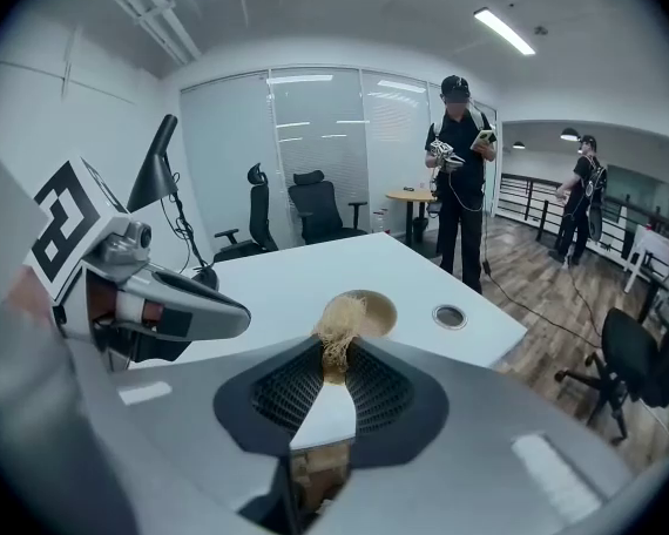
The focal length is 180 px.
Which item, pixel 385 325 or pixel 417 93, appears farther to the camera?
pixel 417 93

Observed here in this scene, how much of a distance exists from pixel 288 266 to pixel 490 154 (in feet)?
4.257

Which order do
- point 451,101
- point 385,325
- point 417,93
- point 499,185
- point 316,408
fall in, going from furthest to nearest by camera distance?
point 499,185 → point 417,93 → point 451,101 → point 385,325 → point 316,408

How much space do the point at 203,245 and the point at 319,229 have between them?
151.9cm

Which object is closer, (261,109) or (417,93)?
(261,109)

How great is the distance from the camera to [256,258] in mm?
617

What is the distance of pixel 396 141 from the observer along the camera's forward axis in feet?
6.287

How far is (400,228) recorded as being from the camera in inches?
98.33

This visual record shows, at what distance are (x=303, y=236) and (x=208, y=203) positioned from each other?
1.300 m

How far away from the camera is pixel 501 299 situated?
119.4 cm

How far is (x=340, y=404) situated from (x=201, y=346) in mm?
277

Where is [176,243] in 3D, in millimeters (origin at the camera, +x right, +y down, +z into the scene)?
(-1781, -233, 1617)

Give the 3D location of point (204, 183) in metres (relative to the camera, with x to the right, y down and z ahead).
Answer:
(-1.521, -0.944, 1.672)

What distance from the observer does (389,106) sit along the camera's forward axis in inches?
66.16

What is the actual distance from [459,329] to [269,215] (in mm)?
2159

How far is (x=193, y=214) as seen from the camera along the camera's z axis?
174.9 centimetres

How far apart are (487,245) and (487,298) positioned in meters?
1.251

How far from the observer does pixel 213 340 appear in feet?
0.985

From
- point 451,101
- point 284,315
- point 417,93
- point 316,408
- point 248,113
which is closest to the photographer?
point 316,408

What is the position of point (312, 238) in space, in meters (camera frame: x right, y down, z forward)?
(-0.200, -0.262, 1.604)

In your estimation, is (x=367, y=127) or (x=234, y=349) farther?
(x=367, y=127)

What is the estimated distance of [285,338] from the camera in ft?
0.993

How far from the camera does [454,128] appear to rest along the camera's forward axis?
82.7cm
